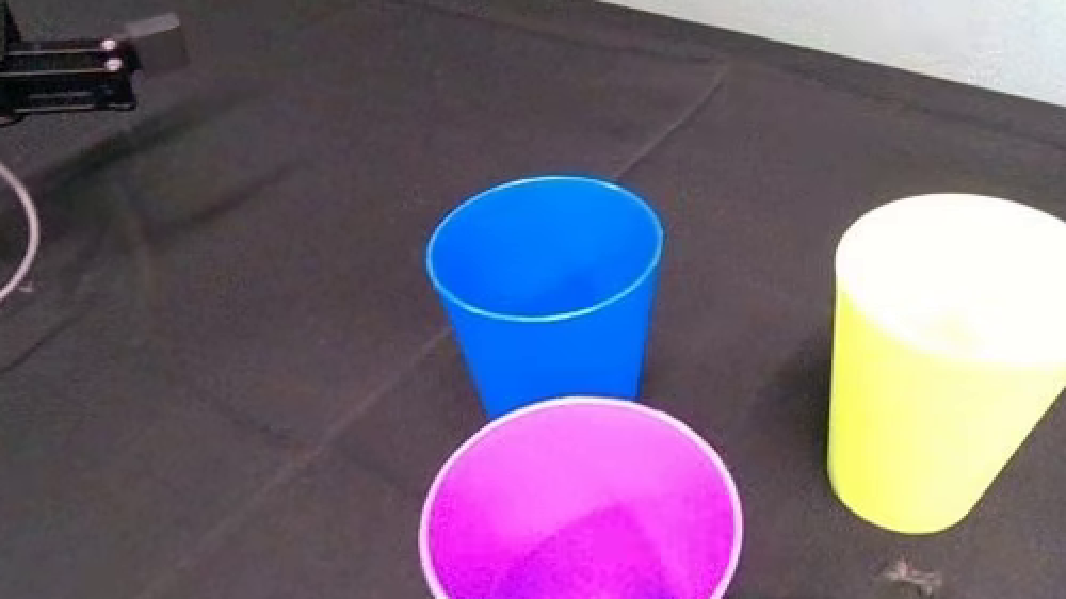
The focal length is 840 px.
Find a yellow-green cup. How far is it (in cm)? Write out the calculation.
Position in the image: (977, 301)
Edge pixels: (830, 471), (1034, 209)
Apparent span = √((1034 - 830)² + (471 - 209)²) = 332 px
Actual span ≈ 8.9 cm
Distance = focal length × actual span / apparent span = 840 × 8.9 / 332 = 22.5 cm
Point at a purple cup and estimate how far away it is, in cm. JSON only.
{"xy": [583, 521], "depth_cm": 21.2}
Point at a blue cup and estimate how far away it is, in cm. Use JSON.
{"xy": [540, 265], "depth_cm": 26.9}
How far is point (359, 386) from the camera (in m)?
0.314
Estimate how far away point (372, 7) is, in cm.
54.9
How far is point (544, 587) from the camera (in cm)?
22.4
